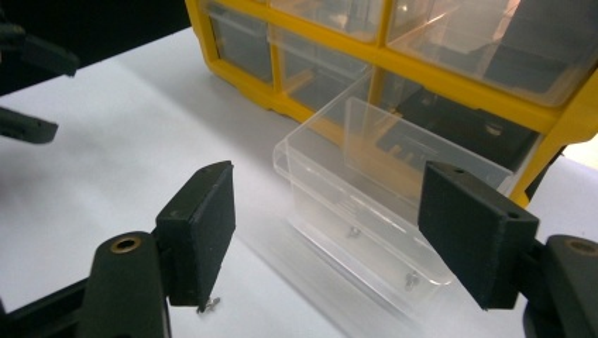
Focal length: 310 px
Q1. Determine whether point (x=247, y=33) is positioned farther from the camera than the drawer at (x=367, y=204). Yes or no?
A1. Yes.

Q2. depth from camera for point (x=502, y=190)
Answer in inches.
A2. 6.8 in.

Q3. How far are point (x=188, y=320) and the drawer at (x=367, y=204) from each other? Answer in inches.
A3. 6.1 in.

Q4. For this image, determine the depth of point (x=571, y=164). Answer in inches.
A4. 11.9 in.

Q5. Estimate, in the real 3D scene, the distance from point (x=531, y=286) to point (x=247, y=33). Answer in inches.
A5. 13.4 in.

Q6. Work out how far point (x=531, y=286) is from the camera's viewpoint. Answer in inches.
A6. 2.6 in.

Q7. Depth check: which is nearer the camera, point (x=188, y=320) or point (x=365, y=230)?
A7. Point (x=365, y=230).

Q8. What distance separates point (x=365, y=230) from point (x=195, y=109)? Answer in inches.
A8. 11.5 in.

